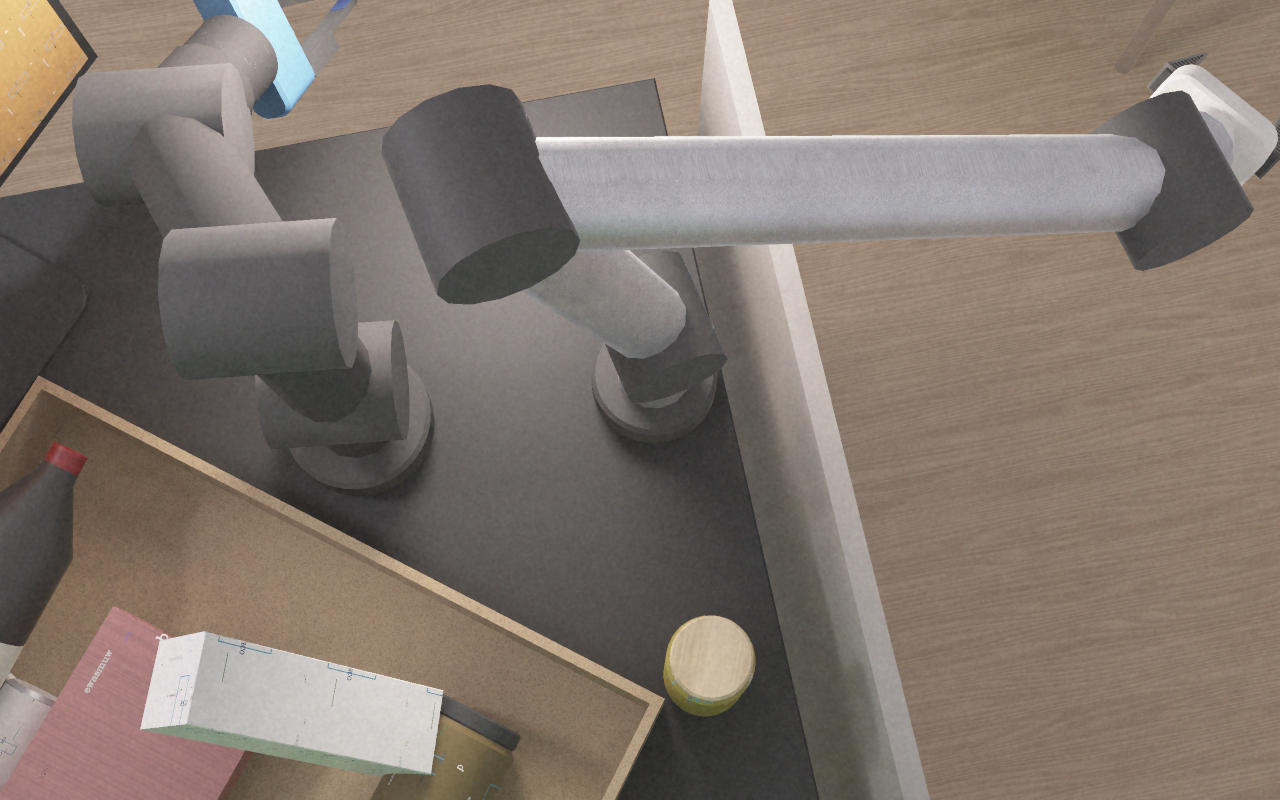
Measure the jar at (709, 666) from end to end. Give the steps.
Physical size: about 6.8 cm
Opposite edges: (671, 638), (742, 691)
Apparent size = sqrt((742 - 671)^2 + (691 - 638)^2) = 89 px
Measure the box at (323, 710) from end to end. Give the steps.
Physical size: about 22.0 cm
Opposite edges: (152, 676), (436, 733)
Apparent size = sqrt((436 - 152)^2 + (733 - 676)^2) = 290 px
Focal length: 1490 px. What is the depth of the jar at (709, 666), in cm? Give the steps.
Distance = focal length * physical size / apparent size = 1490 * 6.8 / 89 = 113.8 cm
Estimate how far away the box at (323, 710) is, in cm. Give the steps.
Distance = focal length * physical size / apparent size = 1490 * 22.0 / 290 = 113.0 cm
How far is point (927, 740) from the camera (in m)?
2.171
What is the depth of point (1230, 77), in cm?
246.7
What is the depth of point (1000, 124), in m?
2.443
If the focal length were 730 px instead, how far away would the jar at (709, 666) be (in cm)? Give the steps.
Distance = focal length * physical size / apparent size = 730 * 6.8 / 89 = 55.8 cm
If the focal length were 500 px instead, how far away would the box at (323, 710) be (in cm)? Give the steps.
Distance = focal length * physical size / apparent size = 500 * 22.0 / 290 = 37.9 cm
